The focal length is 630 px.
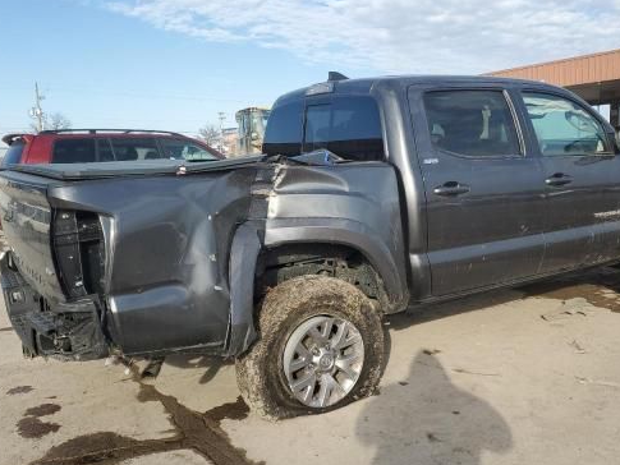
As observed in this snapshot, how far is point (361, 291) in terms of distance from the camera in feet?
12.2

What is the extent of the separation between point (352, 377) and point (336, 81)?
2.13 m

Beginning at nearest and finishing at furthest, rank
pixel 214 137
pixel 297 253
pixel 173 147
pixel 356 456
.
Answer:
pixel 356 456 → pixel 297 253 → pixel 173 147 → pixel 214 137

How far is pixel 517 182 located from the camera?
4.34m

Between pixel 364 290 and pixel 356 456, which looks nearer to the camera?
pixel 356 456

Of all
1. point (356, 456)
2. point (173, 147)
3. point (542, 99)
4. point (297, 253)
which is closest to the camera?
point (356, 456)

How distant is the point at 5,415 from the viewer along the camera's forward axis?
3.89 m

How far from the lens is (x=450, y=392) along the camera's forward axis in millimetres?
3817

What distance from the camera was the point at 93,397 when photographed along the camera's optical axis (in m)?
4.08

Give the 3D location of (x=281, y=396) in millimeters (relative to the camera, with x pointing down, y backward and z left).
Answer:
(907, -3442, 154)

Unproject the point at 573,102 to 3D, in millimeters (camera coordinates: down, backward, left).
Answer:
(-1058, -5010, -2145)

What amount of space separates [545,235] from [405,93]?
5.10ft

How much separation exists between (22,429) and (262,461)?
1513mm

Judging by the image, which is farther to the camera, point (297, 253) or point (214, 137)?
point (214, 137)

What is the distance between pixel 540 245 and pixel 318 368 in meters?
2.02

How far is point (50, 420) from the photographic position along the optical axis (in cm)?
376

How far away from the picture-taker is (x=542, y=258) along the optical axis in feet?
14.9

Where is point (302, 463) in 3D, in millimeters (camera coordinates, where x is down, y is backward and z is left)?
(1143, -3072, 38)

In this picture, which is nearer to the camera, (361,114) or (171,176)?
(171,176)

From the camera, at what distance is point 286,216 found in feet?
11.3

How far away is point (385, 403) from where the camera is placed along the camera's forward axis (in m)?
3.71

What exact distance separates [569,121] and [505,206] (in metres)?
1.19

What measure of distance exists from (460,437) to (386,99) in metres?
2.09
